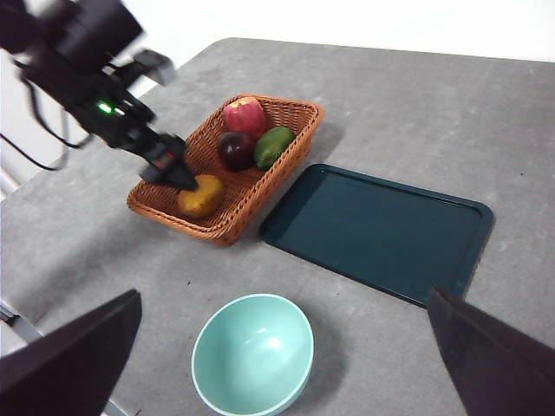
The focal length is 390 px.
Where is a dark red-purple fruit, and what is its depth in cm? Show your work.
Position in the image: (235, 150)
Opposite edges: (235, 132), (235, 171)
Span in the image = 171 - 132 = 39 px
True span ≈ 6.1 cm
Distance from the camera = focal length * true span / span in the image = 390 * 6.1 / 39 = 61.0 cm
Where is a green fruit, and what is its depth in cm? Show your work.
Position in the image: (275, 146)
Opposite edges: (255, 164), (287, 128)
Span in the image = sqrt((287 - 255)^2 + (164 - 128)^2) = 48 px
True span ≈ 7.5 cm
Distance from the camera = focal length * true span / span in the image = 390 * 7.5 / 48 = 60.9 cm
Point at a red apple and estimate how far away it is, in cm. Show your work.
Position in the image: (244, 115)
Opposite edges: (227, 130), (264, 110)
Span in the image = sqrt((264 - 227)^2 + (130 - 110)^2) = 42 px
True span ≈ 6.9 cm
Distance from the camera = focal length * true span / span in the image = 390 * 6.9 / 42 = 64.1 cm
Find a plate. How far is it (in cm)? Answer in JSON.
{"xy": [377, 229], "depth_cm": 50.4}
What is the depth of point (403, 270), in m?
0.455
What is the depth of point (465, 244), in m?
0.461
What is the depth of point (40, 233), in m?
0.656
